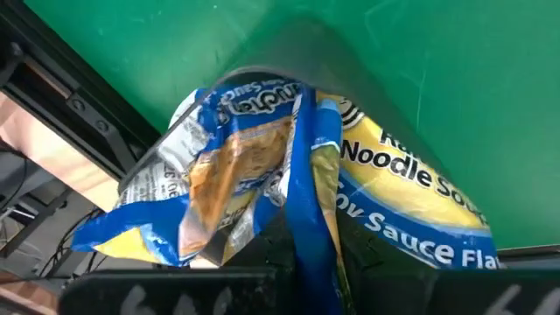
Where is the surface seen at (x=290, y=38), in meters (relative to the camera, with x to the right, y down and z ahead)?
(0.004, -0.057, 0.132)

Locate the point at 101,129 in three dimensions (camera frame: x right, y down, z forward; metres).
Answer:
(-0.133, -0.022, 0.206)

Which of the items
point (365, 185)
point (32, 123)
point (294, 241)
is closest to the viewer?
point (294, 241)

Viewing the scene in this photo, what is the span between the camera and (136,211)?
13.1 centimetres

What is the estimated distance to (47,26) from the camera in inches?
7.30

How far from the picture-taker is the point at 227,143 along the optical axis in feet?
0.376

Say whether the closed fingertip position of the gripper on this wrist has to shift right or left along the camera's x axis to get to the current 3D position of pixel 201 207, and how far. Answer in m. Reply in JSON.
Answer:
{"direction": "left", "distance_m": 0.043}

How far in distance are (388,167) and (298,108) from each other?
0.143 feet

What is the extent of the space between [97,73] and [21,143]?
171 millimetres

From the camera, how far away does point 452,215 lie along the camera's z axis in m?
0.108

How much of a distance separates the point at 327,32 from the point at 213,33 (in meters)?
0.069

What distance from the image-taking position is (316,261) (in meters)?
0.074

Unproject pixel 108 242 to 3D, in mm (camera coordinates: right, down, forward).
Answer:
(-81, 38, 130)

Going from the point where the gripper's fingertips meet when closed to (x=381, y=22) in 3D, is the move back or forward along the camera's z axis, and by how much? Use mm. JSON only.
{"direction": "forward", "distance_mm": 37}

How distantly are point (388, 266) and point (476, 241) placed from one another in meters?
0.072

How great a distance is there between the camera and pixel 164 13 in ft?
0.544

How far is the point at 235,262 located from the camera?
2.37 inches

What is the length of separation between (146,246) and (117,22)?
5.52 inches

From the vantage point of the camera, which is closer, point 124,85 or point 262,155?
point 262,155

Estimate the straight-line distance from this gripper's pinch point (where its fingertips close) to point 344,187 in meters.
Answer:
0.016

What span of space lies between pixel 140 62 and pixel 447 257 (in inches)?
8.22

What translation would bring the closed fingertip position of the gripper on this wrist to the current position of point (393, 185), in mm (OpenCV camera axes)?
(33, -9, 0)

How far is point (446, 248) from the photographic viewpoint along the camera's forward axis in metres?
0.105

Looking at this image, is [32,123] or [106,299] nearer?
[106,299]

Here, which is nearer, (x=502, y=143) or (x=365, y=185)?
(x=365, y=185)

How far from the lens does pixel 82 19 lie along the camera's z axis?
0.179 meters

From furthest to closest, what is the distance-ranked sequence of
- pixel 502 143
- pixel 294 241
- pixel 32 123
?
pixel 32 123
pixel 502 143
pixel 294 241
